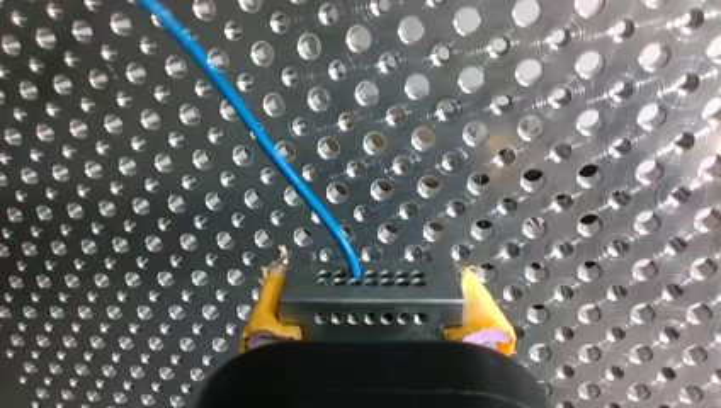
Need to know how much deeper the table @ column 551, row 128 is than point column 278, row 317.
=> 7.0 centimeters
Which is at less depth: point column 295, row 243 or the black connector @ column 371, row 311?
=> The black connector @ column 371, row 311
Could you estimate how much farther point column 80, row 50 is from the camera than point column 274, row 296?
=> 9.8 centimeters
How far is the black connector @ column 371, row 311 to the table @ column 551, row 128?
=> 11.4 centimeters
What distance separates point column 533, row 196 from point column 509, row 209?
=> 1.1 centimeters
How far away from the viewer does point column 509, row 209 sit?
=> 20.5 centimeters
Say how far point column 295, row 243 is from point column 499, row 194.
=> 9.4 centimeters
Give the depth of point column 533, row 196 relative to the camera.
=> 20.0 centimeters
